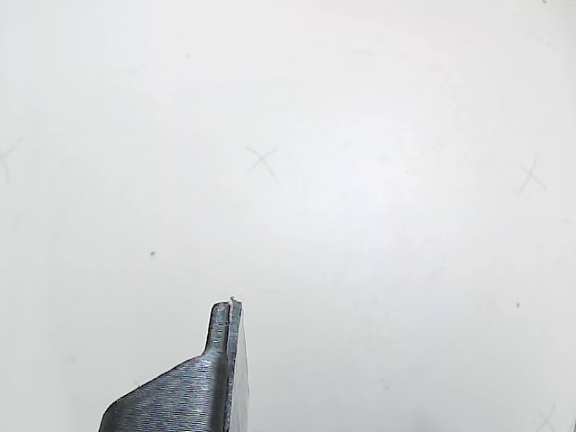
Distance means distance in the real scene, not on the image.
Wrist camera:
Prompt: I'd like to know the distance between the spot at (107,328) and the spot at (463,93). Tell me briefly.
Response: About 16.6 cm, straight-line.

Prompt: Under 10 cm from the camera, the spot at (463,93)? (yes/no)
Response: No

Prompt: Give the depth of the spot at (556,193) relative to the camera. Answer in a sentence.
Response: Its depth is about 22.9 cm.

